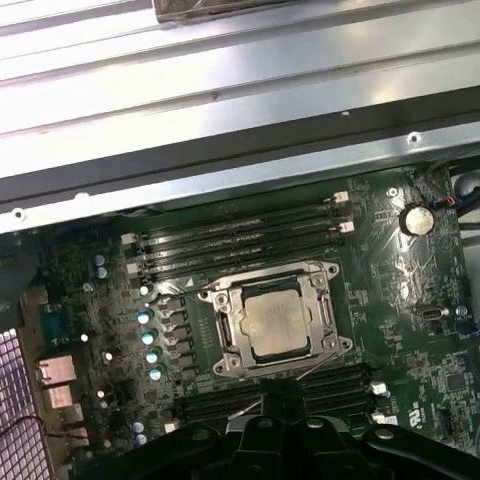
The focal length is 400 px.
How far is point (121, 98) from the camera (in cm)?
31.1
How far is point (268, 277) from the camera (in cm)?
28.9
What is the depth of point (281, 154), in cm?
13.8
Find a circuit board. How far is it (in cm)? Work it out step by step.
Location: (163, 355)
Opposite edges: (42, 323), (470, 309)
Size in the image = sqrt((470 - 42)^2 + (323 - 309)^2) = 428 px
Real size: about 31.3 cm
Depth = focal length * real size / size in the image = 400 * 31.3 / 428 = 29.3 cm
